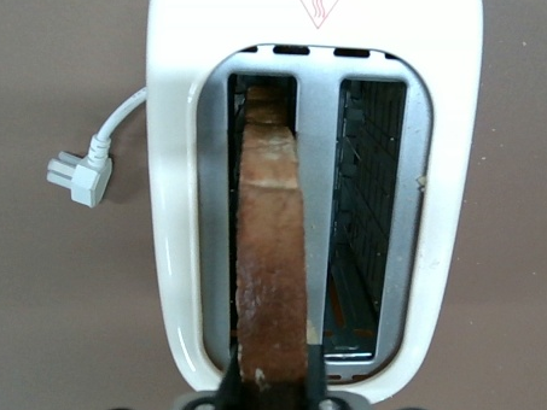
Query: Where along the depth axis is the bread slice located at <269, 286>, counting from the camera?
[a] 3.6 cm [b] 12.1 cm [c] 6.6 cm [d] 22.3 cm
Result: b
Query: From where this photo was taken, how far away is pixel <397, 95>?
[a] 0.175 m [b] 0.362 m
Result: a
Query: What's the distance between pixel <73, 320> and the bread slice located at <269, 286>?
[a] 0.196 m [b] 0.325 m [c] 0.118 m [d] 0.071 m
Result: b
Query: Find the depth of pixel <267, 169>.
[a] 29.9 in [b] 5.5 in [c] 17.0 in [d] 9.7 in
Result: b
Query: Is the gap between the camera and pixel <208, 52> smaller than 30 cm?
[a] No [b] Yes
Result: b
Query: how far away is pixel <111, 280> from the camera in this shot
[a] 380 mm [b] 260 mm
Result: a
